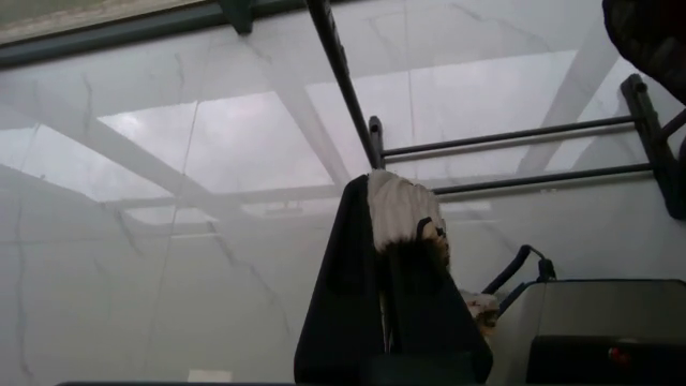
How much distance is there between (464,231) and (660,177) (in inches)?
21.35

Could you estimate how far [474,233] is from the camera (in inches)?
39.88

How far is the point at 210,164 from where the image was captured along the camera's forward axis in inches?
50.17

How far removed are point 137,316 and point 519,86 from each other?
4.794 ft

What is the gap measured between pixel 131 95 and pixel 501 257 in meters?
1.555

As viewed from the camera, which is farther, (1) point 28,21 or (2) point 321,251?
(1) point 28,21

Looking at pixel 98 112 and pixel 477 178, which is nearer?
pixel 477 178

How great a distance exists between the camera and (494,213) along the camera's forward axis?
102.2 cm

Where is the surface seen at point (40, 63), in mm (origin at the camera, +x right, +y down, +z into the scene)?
(-1453, -629, 1682)

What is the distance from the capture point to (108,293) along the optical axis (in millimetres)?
1194

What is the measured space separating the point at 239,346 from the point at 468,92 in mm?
1087

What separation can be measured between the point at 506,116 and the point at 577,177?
276 millimetres

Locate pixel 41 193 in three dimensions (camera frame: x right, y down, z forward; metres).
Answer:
(-1.221, -0.003, 1.416)

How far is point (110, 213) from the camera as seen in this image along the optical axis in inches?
51.41

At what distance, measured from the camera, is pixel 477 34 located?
1244 millimetres

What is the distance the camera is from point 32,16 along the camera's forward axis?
1.511 m

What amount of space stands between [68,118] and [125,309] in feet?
3.077

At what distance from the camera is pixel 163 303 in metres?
1.135

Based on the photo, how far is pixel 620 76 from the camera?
1.095m

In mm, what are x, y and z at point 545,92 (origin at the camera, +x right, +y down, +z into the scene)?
(655, -326, 1123)
